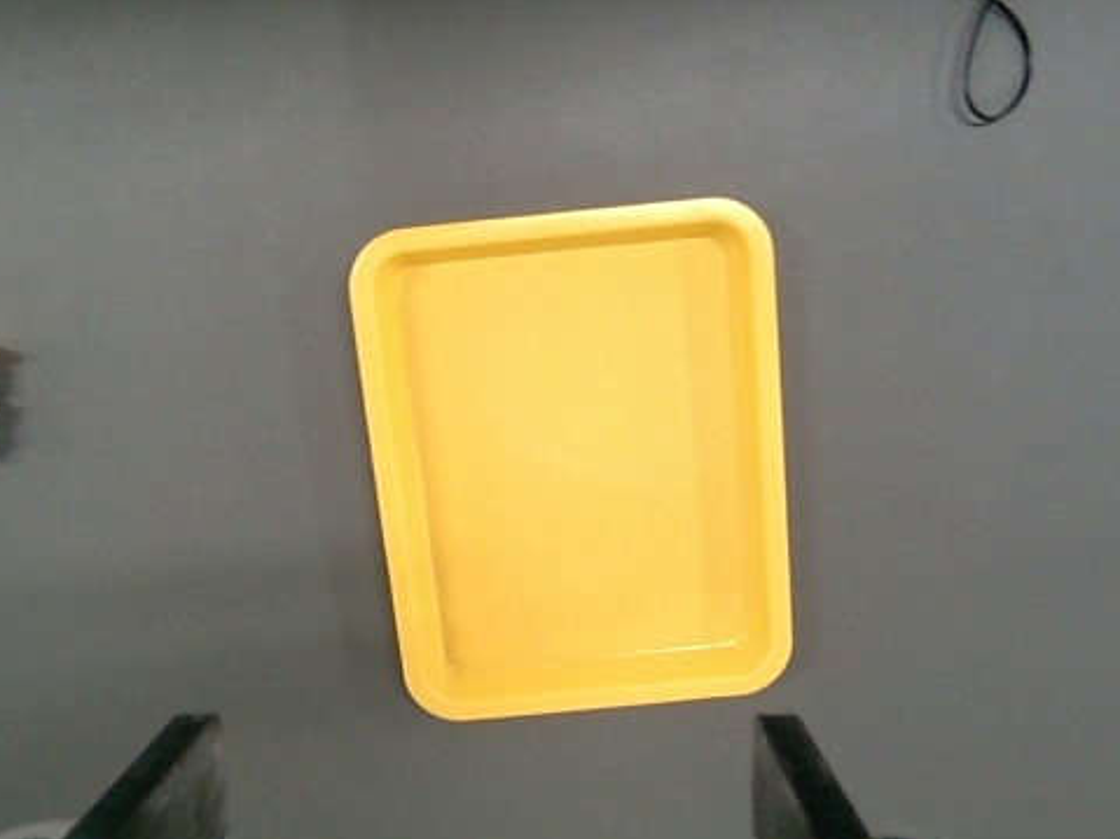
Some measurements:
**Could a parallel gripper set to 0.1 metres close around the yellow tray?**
No.

